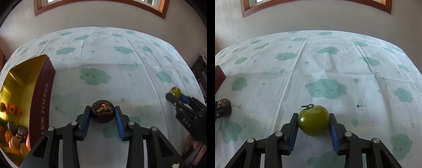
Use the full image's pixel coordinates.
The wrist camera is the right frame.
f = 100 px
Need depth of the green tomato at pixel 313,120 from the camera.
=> 9.2 centimeters
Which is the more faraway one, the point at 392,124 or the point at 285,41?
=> The point at 285,41
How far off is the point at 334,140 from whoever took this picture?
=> 7.6 centimeters
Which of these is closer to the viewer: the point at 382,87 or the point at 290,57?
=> The point at 382,87
